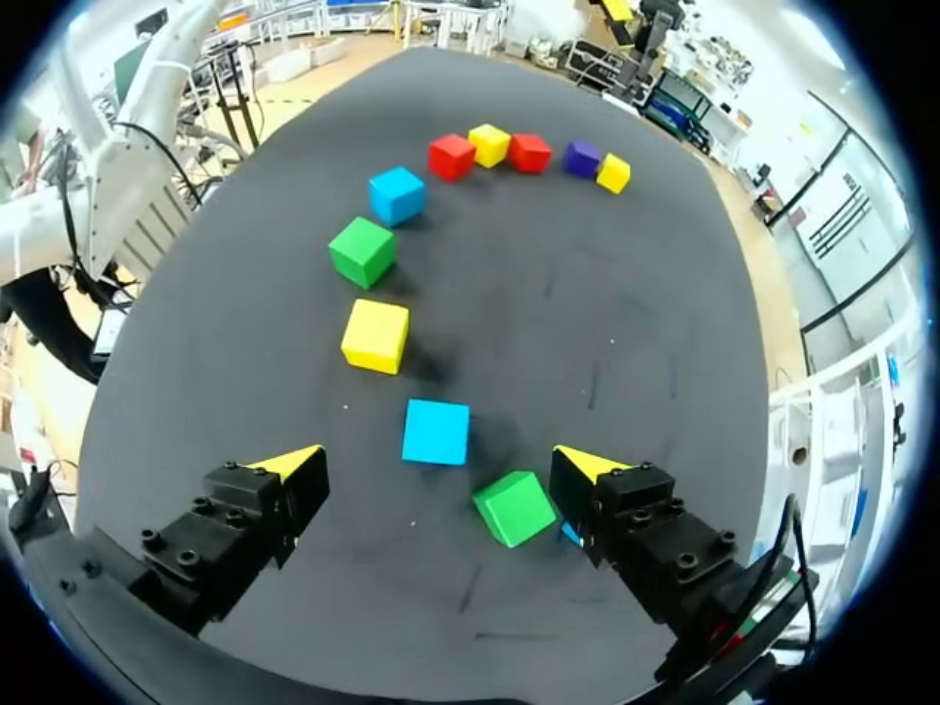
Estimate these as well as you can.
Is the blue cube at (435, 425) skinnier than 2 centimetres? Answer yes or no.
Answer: No
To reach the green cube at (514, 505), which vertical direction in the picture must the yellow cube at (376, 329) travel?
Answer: Down
